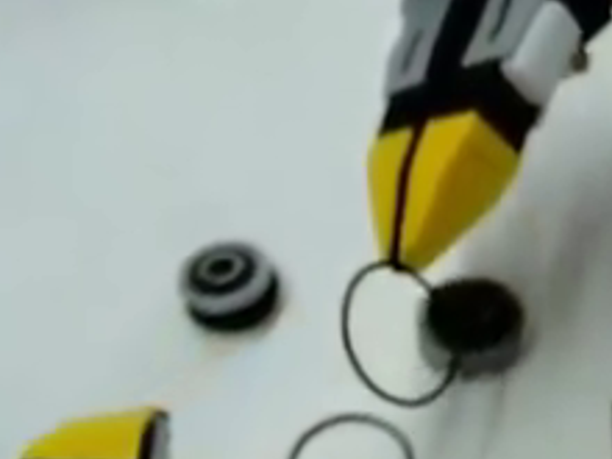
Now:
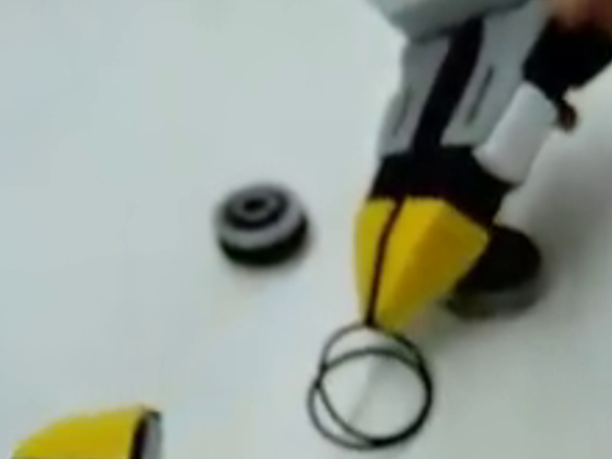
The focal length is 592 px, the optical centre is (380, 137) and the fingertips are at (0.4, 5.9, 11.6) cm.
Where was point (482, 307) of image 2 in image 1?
[467, 368]
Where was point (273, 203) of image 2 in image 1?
[241, 265]
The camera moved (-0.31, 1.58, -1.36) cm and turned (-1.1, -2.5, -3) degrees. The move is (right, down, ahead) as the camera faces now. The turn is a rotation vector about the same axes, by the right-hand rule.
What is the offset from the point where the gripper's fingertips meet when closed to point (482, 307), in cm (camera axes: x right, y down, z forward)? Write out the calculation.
In image 1: (467, 368)
Lens distortion: too large to triangulate
Estimated depth ≈ 22.0 cm
Right of the camera ≈ 3.9 cm
Down from the camera ≈ 6.6 cm
Offset = (right, down, depth) - fingertips = (3.9, 6.6, 22.0) - (0.4, 5.9, 11.6) = (3.5, 0.7, 10.4) cm
Between the fingers? no
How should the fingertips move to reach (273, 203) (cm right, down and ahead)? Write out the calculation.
In image 1: (241, 265)
Lens distortion: too large to triangulate
Estimated depth ≈ 26.1 cm
Right of the camera = (x - centre x) * depth / focal length = (273 - 380) * 26.1 / 592 = -4.7 cm
Down from the camera = (y - centre y) * depth / focal length = (203 - 137) * 26.1 / 592 = 2.9 cm
Offset = (right, down, depth) - fingertips = (-4.7, 2.9, 26.1) - (0.4, 5.9, 11.6) = (-5.1, -3.0, 14.5) cm
Between the fingers? no
